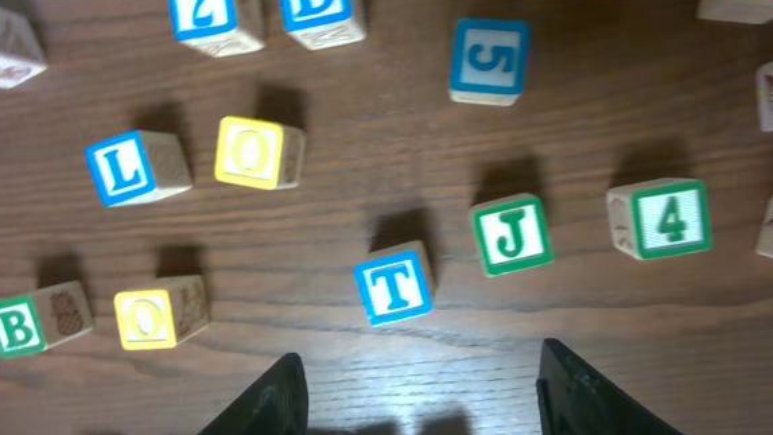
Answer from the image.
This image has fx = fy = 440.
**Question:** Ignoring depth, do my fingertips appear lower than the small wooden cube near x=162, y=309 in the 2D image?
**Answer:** yes

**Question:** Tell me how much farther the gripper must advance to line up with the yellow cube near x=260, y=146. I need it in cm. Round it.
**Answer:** roughly 12 centimetres

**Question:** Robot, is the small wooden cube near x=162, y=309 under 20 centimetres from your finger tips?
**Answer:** yes

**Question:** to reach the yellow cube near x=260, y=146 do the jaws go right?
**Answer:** no

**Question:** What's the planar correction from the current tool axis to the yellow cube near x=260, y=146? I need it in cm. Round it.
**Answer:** 7 centimetres left; 2 centimetres up

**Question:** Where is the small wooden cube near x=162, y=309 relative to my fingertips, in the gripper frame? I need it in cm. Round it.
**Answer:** 12 centimetres left; 6 centimetres down; 10 centimetres forward

